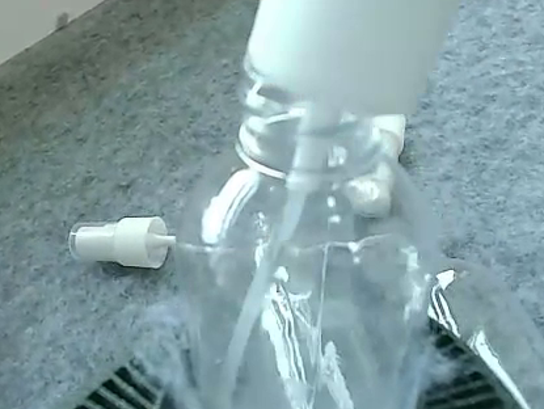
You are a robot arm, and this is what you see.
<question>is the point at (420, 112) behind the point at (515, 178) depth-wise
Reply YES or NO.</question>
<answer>YES</answer>
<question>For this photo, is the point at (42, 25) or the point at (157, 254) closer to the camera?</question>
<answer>the point at (157, 254)</answer>
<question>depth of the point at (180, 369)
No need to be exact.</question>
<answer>11 cm</answer>
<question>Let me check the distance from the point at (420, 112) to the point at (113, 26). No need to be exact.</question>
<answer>25 cm</answer>
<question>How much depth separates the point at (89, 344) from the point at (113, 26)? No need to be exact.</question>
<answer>20 cm</answer>
